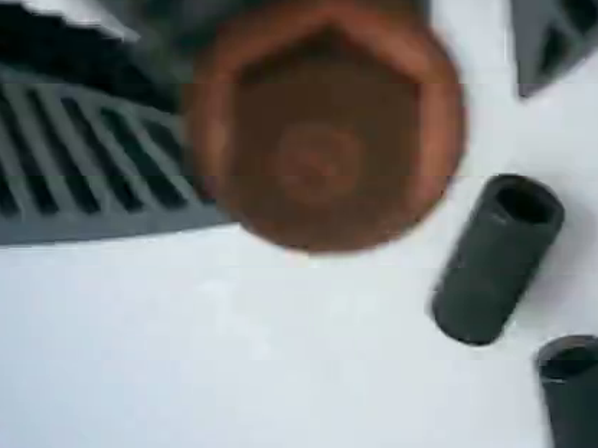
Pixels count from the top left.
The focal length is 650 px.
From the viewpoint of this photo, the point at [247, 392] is 0.252 meters away.
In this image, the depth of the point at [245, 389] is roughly 0.252 meters.
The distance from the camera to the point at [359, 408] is 0.270 meters.
